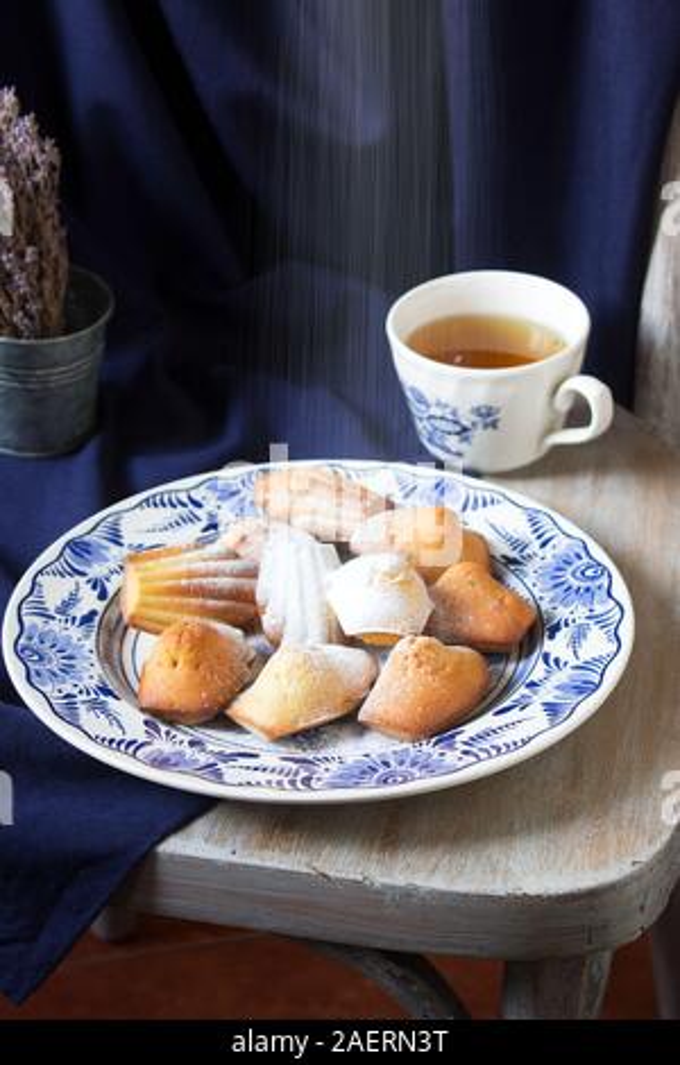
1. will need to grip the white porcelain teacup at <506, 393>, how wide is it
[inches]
3.6 inches
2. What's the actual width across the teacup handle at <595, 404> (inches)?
1.1 inches
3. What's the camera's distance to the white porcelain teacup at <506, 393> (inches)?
42.8 inches
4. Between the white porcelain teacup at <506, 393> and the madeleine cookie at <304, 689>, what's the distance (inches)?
8.2 inches
